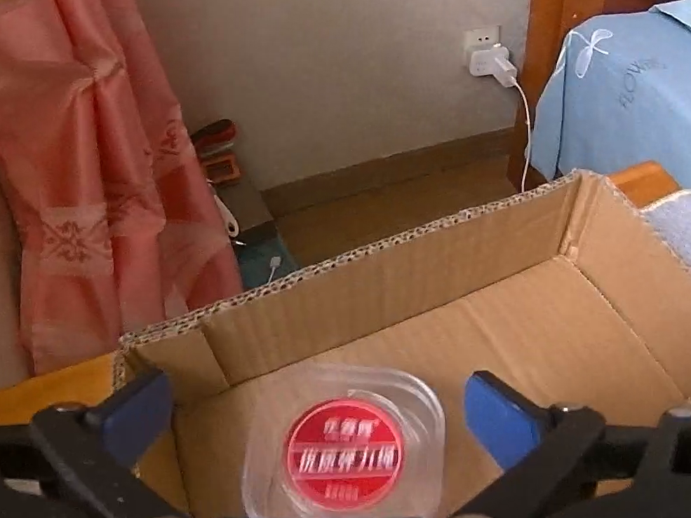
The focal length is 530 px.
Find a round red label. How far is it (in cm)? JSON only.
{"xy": [346, 445], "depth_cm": 18.5}
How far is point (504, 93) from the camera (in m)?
1.067
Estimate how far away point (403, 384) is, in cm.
20.0
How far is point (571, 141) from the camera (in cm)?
83.7
